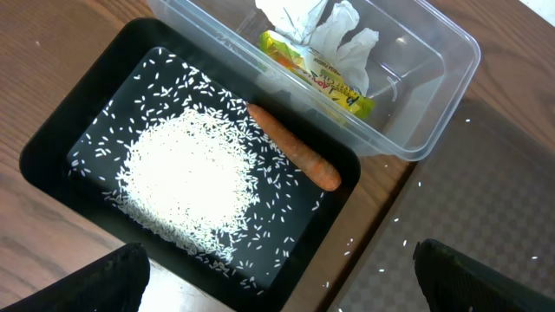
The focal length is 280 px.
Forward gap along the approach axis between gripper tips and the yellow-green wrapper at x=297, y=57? Approximately 21.3 centimetres
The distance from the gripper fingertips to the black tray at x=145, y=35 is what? Approximately 28.3 centimetres
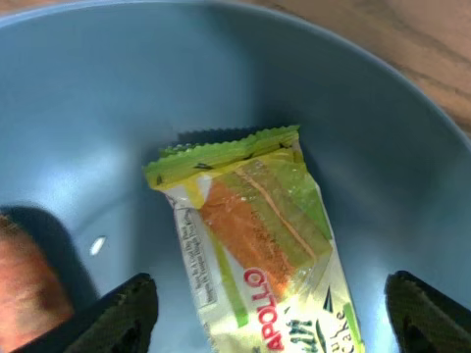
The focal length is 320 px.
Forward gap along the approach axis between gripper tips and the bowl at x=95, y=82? Approximately 2.2 centimetres
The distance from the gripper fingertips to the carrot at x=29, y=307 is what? Approximately 7.7 centimetres
